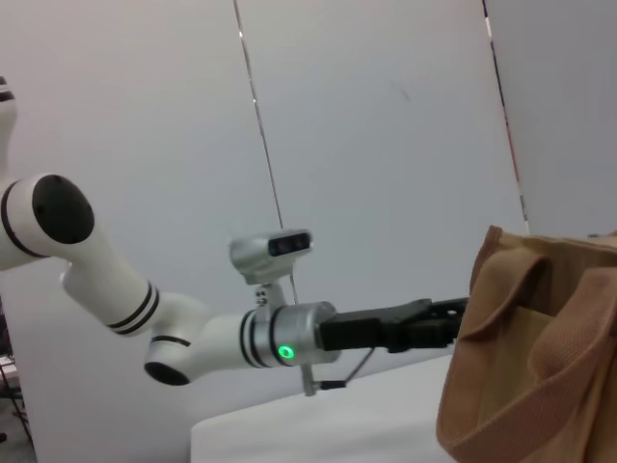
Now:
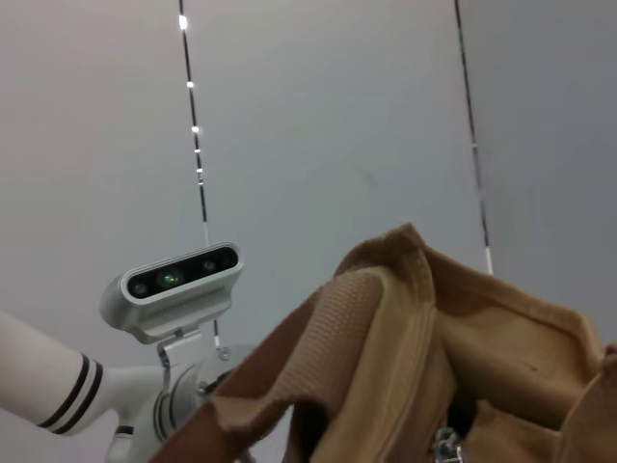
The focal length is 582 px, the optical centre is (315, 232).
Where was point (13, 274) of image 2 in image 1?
[106, 201]
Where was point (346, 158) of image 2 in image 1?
[382, 79]
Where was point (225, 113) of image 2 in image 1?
[272, 46]
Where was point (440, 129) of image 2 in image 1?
[463, 47]
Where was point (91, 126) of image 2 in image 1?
[157, 66]
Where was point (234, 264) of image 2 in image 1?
moved
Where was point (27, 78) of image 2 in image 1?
[98, 26]
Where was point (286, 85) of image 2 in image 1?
[324, 16]
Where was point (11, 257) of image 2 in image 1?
[102, 186]
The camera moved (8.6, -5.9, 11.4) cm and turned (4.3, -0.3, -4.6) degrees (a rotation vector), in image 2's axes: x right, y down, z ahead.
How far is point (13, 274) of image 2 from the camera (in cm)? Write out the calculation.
Same point in image 1: (106, 201)
Lens distortion: small
Corrected for the turn = (106, 201) rotated by (-4.3, 0.3, 4.6) degrees = (111, 228)
Disparity in x = 111 − 13 = 98 px
Pixels from centre = 111 − 315 = -204 px
Depth = (focal length × move right − pixels from centre × move ahead) / disparity = (582 × 8.6 − (-204) × 11.4) / 98 = (5005.2 − (-2325.6)) / 98 = 7330.8 / 98 = 74.8 cm
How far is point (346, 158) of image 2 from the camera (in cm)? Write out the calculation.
Same point in image 1: (382, 79)
Lens distortion: small
Corrected for the turn = (382, 79) rotated by (-4.3, 0.3, 4.6) degrees = (394, 131)
Disparity in x = 394 − 346 = 48 px
Pixels from centre = 394 − 315 = 79 px
Depth = (focal length × move right − pixels from centre × move ahead) / disparity = (582 × 8.6 − 79 × 11.4) / 48 = (5005.2 − 900.6) / 48 = 4104.6 / 48 = 85.5 cm
